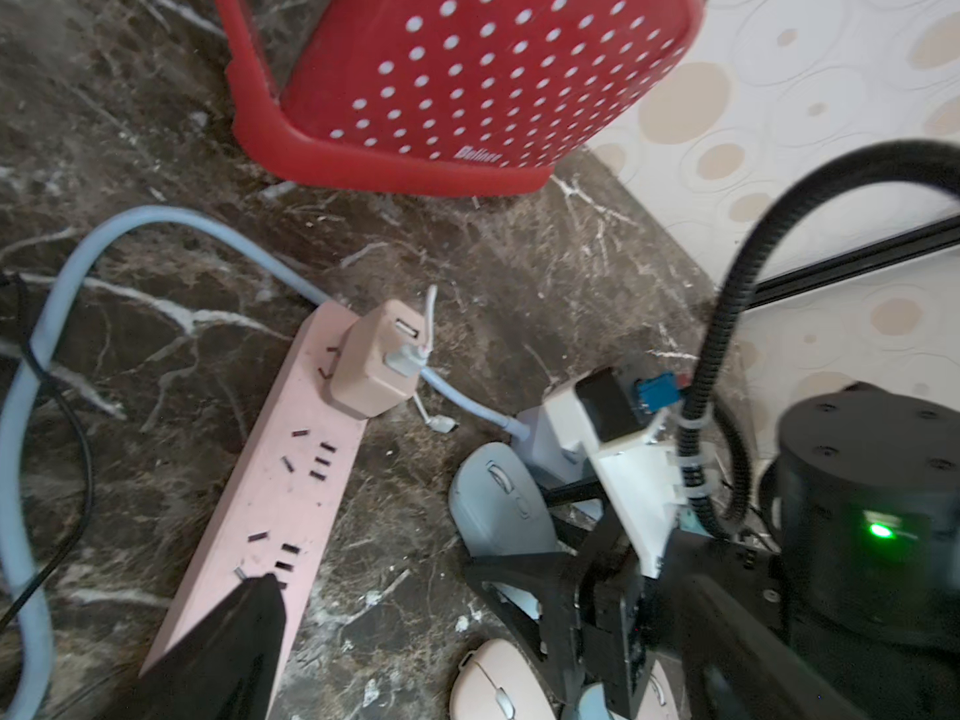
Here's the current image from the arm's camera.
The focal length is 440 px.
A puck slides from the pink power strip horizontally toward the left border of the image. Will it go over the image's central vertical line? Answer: No.
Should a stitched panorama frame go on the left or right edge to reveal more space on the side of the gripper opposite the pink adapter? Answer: Right.
